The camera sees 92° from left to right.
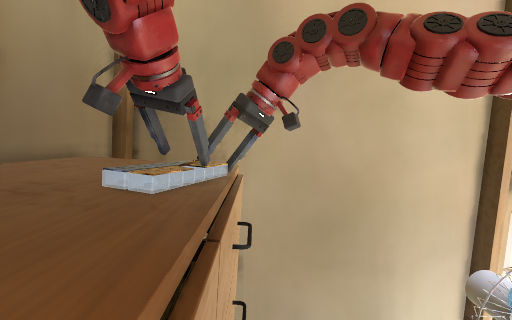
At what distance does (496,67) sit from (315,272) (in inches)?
33.85

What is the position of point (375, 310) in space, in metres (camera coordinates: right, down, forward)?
(0.470, 0.592, 0.975)

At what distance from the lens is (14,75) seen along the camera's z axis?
510 mm

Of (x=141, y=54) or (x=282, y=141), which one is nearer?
(x=141, y=54)

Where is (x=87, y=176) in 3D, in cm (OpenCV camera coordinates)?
(-27.1, 2.7, 39.9)

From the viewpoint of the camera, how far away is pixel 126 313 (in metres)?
0.101

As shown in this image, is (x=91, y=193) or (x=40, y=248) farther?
(x=91, y=193)

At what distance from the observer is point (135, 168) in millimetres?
348

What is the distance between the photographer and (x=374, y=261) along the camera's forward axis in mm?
960

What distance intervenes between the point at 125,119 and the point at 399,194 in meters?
1.040

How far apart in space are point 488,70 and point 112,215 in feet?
1.496

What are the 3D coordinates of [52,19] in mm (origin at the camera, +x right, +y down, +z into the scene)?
(-487, -336, 593)

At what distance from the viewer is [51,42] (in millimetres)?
594

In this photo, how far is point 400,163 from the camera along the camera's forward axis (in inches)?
36.75

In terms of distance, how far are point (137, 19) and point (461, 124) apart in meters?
1.115

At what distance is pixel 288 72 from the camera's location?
1.383ft

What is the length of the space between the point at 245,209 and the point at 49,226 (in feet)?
2.554

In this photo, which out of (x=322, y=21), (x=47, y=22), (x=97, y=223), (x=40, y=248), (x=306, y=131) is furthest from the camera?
(x=306, y=131)

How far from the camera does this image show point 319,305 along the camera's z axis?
972mm

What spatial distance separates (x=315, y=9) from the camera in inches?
35.11

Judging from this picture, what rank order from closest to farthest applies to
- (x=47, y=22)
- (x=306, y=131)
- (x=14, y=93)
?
(x=14, y=93), (x=47, y=22), (x=306, y=131)

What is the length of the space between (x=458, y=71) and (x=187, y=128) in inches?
31.10
